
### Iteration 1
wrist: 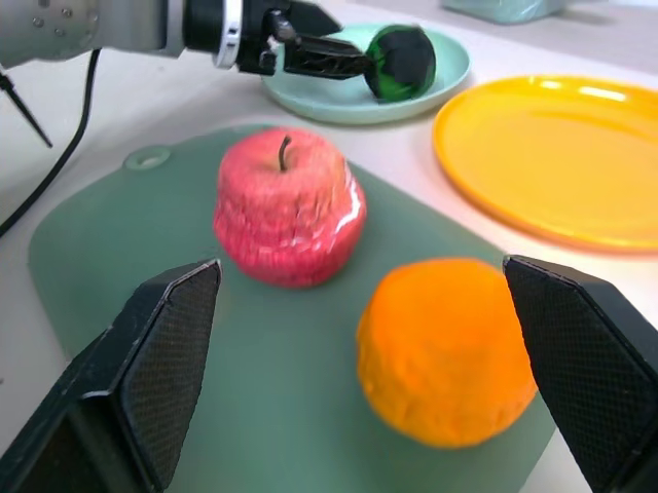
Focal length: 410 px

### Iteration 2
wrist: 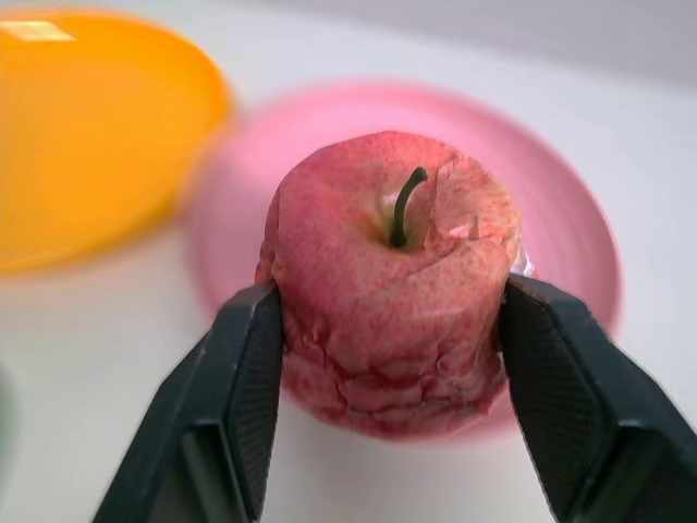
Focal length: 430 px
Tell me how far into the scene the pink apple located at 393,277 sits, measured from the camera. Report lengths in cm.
around 7.9cm
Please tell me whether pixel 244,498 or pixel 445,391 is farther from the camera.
pixel 445,391
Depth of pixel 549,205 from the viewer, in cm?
around 22.6cm
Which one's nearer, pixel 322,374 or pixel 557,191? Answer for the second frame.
pixel 322,374
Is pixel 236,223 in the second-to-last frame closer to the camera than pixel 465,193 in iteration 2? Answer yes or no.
no
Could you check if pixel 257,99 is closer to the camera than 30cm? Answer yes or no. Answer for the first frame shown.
no
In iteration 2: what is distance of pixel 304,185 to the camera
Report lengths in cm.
around 9.7cm
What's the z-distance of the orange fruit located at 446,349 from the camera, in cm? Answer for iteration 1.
around 12.6cm
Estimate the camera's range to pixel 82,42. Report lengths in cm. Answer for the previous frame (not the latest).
around 24.4cm
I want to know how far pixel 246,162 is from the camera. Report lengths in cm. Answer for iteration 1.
around 18.8cm
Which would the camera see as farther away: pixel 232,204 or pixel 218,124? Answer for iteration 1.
pixel 218,124
